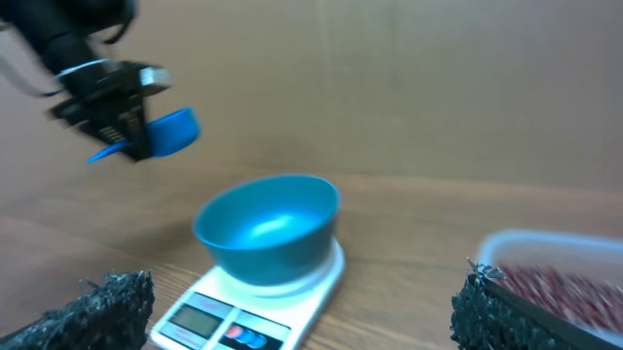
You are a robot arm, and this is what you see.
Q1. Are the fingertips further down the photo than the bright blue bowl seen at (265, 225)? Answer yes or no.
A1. Yes.

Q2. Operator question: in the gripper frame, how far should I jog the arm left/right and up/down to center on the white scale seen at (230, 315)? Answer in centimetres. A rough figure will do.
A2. Aligning the claw with the white scale seen at (230, 315) in the tool frame takes 8 cm left and 20 cm down.

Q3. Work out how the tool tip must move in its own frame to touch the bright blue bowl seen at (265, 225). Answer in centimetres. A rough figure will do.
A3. Go 6 cm left, 17 cm down and 29 cm forward.

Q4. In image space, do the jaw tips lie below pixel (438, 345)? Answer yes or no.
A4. No.

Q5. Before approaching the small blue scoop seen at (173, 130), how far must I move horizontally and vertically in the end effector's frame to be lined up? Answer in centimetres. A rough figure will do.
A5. To center the small blue scoop seen at (173, 130) on the tool axis, the gripper moves 18 cm left and 5 cm down.

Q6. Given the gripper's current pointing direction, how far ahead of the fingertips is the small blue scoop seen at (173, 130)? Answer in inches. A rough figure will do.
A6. Roughly 13 in ahead of the tips.

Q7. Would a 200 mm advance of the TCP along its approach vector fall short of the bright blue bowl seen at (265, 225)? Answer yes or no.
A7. Yes.

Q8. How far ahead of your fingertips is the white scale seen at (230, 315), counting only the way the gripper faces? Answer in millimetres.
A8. Around 164 mm forward.

